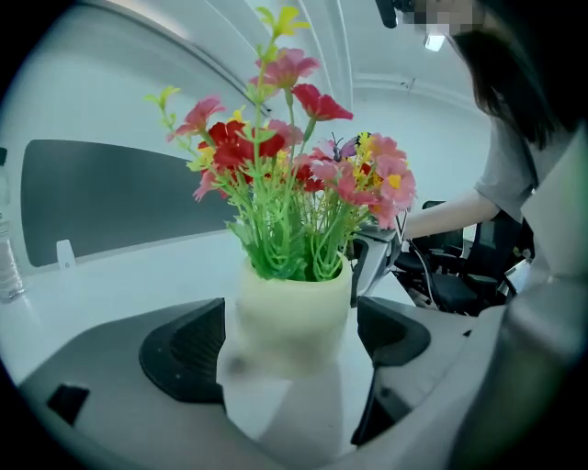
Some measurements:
Q: How far into the scene is the spot at pixel column 167, row 184, counting from the camera?
[A] 166 millimetres
[B] 301 millimetres
A: B
Q: What's the camera's distance to the spot at pixel column 296, row 108?
[A] 2065 millimetres
[B] 3742 millimetres
[C] 629 millimetres
[D] 1139 millimetres
A: D
Q: What's the camera depth reading for the spot at pixel column 214, row 214?
[A] 270 millimetres
[B] 488 millimetres
A: B
Q: Using depth, how far is the spot at pixel column 167, row 184 from the spot at pixel column 208, row 236?
[A] 124 millimetres
[B] 228 millimetres
A: B
